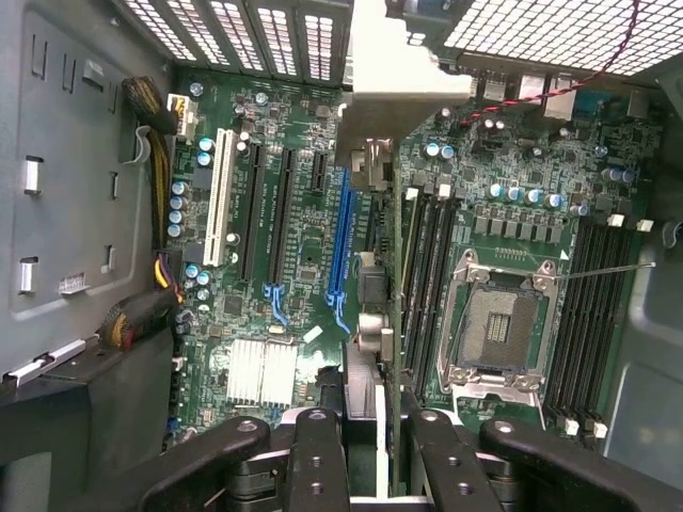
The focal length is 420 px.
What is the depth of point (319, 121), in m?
0.27
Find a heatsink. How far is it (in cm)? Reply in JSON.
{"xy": [261, 371], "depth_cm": 28.5}
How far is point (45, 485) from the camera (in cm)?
16.2
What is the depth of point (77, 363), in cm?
18.6
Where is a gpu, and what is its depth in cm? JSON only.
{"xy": [376, 172], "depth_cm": 11.8}
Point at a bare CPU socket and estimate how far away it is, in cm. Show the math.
Position in the image: (502, 321)
Edges: (495, 369), (505, 288)
Span in pixels = sqrt((505 - 495)^2 + (369 - 288)^2) = 82 px
True span ≈ 5.8 cm
Depth = focal length * true span / span in pixels = 420 * 5.8 / 82 = 29.7 cm
